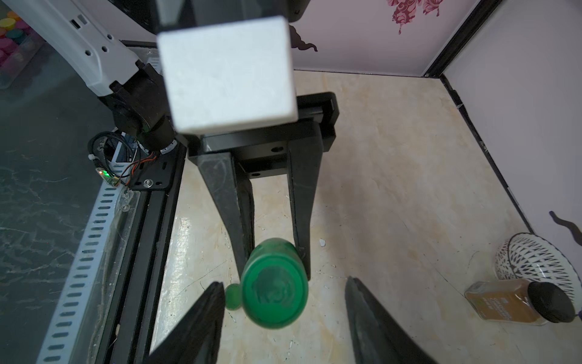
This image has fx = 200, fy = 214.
Query: If the lid @ (231, 297) and the green paint jar @ (273, 282) were towed in a line straight toward the camera, would the lid @ (231, 297) be in front?
(1) yes (2) no
Result: (2)
Query: If a torch held at the camera lights two identical objects, which ends up lit more weakly, the green paint jar @ (273, 282) or the lid @ (231, 297)?
(1) the lid (2) the green paint jar
Result: (1)
